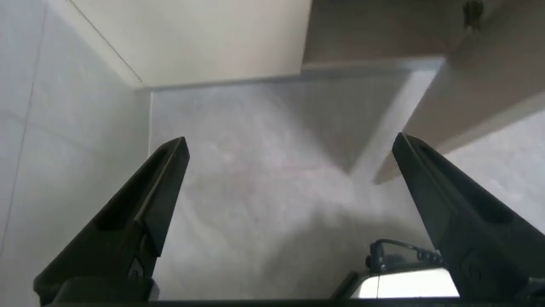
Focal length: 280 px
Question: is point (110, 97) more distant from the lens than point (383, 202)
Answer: no

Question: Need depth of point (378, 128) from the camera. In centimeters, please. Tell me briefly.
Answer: Estimated at 78.8 cm.

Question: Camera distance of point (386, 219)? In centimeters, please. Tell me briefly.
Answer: 72.1 cm from the camera.

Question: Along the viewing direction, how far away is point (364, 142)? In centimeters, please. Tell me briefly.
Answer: It's about 77.4 cm away.

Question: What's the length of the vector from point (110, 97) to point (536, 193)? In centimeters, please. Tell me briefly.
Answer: Close to 110.1 cm.

